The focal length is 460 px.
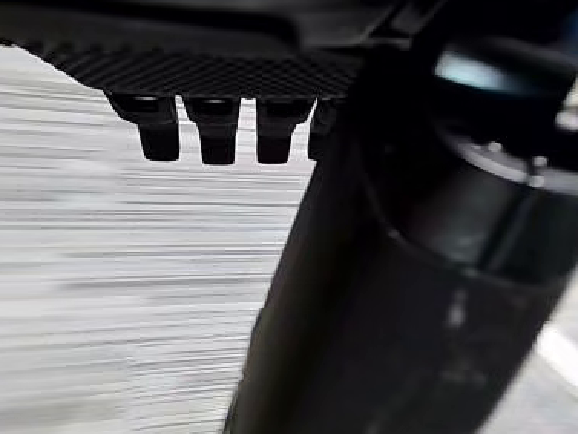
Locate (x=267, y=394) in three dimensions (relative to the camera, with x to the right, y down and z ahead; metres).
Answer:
(-0.003, 0.029, 0.075)

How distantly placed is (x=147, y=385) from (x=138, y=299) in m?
0.161

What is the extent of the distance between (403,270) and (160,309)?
828 mm

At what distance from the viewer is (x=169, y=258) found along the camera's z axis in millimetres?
910

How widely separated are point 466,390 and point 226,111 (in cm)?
9.9

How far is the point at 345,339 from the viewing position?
0.064 metres

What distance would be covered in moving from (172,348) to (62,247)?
0.294 m

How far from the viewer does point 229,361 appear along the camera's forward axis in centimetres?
80.1

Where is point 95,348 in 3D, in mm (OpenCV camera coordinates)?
(-317, 217, 749)

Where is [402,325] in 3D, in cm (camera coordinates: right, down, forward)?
(1.4, 1.4, 6.1)

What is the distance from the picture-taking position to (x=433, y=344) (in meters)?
0.061

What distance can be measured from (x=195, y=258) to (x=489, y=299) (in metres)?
0.900

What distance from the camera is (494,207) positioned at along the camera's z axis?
0.052 meters

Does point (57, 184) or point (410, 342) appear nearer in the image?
point (410, 342)

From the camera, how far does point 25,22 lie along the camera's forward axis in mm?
55

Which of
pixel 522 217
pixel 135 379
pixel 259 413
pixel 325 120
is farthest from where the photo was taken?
pixel 135 379

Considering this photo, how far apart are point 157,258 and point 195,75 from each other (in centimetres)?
87.0

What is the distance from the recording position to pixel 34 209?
899 millimetres

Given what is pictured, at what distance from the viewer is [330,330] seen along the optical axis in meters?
0.065

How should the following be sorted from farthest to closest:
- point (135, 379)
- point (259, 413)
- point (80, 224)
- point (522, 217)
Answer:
point (80, 224) > point (135, 379) > point (259, 413) > point (522, 217)

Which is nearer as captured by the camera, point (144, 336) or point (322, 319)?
point (322, 319)

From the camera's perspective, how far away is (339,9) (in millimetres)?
51
